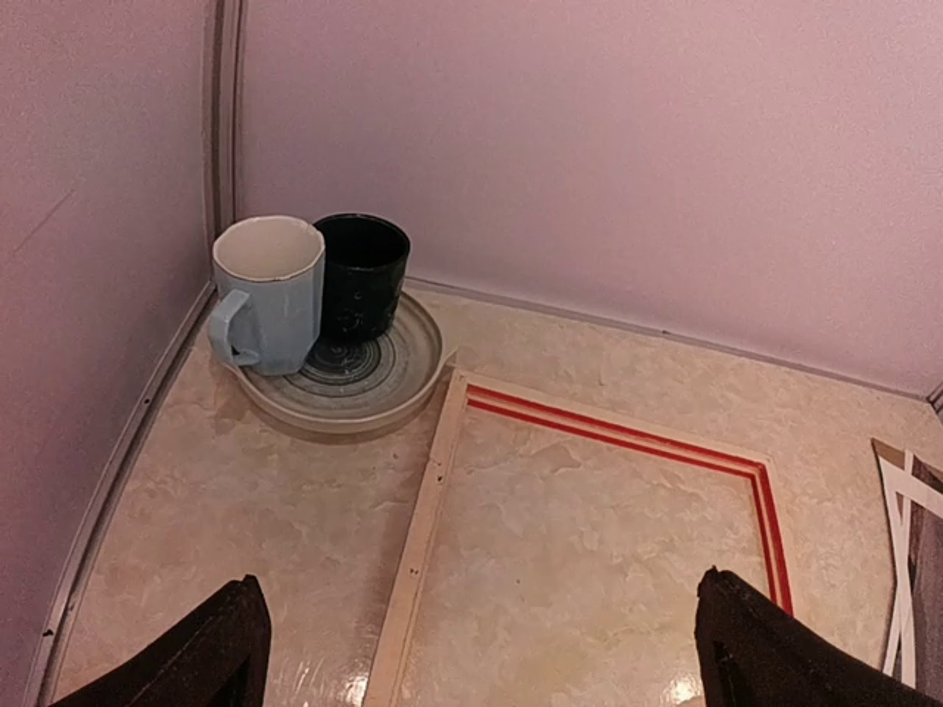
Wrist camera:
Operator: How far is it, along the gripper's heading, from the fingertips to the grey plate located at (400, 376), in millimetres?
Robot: Along the tool axis, the grey plate located at (400, 376) sits beyond the tool tip by 323mm.
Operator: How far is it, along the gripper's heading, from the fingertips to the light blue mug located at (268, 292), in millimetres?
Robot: Along the tool axis, the light blue mug located at (268, 292) sits beyond the tool tip by 250mm.
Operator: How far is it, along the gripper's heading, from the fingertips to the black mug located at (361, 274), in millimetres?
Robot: Along the tool axis, the black mug located at (361, 274) sits beyond the tool tip by 319mm.
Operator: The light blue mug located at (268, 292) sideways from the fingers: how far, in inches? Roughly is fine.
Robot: Lining my fingers up with the light blue mug located at (268, 292) takes a sideways move of 5in left.
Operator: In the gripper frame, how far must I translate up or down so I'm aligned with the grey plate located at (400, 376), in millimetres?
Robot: The up/down offset of the grey plate located at (400, 376) from the tool axis, in gripper coordinates, is 122mm down.
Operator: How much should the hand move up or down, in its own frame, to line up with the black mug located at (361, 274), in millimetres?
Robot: The up/down offset of the black mug located at (361, 274) from the tool axis, in the gripper's own frame, is 31mm down.
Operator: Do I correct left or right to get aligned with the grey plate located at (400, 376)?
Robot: To center on the grey plate located at (400, 376), the arm must translate left.
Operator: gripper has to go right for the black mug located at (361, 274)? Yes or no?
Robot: no
